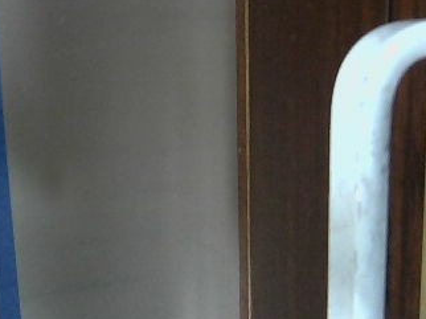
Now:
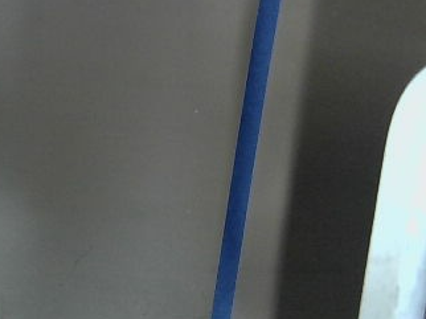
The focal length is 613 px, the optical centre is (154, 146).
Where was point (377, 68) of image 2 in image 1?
[126, 66]
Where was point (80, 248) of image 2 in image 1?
out of view
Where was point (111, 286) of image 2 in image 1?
out of view
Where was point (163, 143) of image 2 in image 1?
out of view
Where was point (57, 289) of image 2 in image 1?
out of view
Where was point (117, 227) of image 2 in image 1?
out of view
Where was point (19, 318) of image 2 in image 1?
out of view
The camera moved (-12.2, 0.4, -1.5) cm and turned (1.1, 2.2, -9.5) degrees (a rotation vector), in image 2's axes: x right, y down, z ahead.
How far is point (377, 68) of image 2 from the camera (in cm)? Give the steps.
In image 1: (126, 66)
Lens distortion: small
Corrected for the turn = (126, 66) rotated by (-1.1, -2.2, 9.5) degrees = (115, 72)
Parallax in x = 115 - 377 = -262 px
Pixels from centre = 115 - 154 = -39 px
Depth = (focal length * move right - pixels from centre * move ahead) / parallax = (613 * (-12.2) - (-39) * (-1.5)) / (-262) = (-7478.6 - 58.5) / (-262) = -7537.1 / (-262) = 28.8 cm
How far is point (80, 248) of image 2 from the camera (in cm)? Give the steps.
In image 1: out of view, so can't triangulate
Estimated depth: about 26.7 cm
